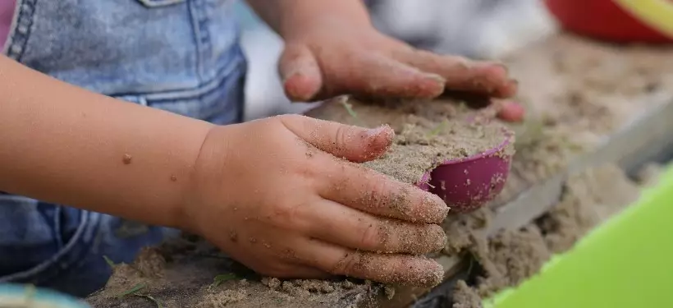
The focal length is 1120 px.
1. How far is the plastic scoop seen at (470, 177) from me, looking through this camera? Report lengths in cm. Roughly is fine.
49 centimeters or so.
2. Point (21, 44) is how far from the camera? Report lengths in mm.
Around 520 millimeters.
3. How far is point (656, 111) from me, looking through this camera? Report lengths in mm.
Roughly 684 millimeters.
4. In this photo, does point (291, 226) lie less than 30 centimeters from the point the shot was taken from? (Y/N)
N
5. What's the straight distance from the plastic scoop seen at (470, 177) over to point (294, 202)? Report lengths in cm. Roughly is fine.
Approximately 9 centimeters.
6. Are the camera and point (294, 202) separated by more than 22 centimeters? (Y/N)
Y
